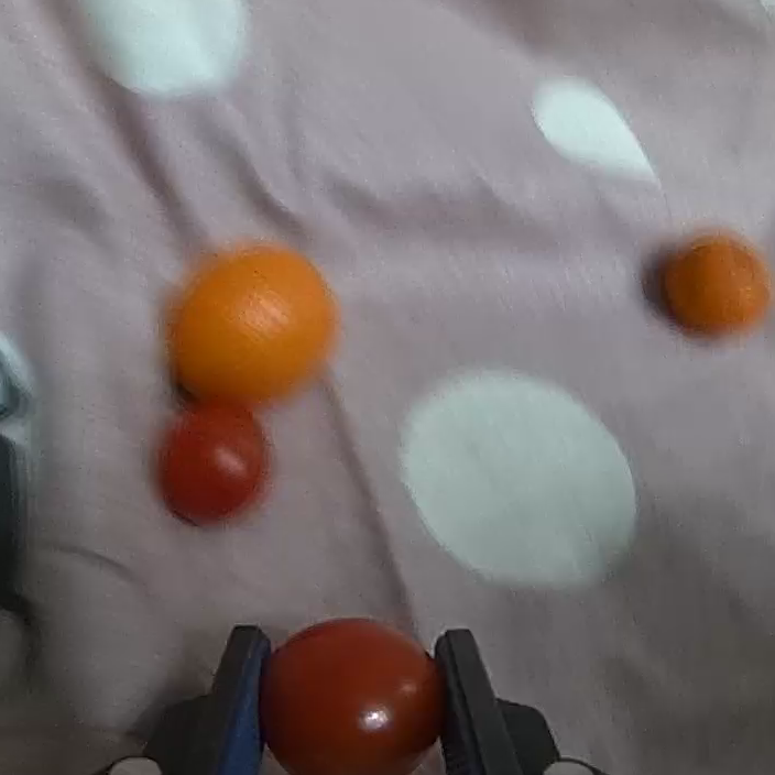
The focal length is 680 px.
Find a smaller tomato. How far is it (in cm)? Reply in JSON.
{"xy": [213, 461], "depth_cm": 14.6}
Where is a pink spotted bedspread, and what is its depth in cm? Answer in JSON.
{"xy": [469, 89], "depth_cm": 22.4}
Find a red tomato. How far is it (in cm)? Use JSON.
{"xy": [352, 703], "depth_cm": 9.6}
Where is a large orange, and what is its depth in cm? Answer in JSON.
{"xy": [251, 321], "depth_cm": 15.0}
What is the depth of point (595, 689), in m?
0.145
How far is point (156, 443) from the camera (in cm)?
14.8
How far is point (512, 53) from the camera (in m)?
0.237
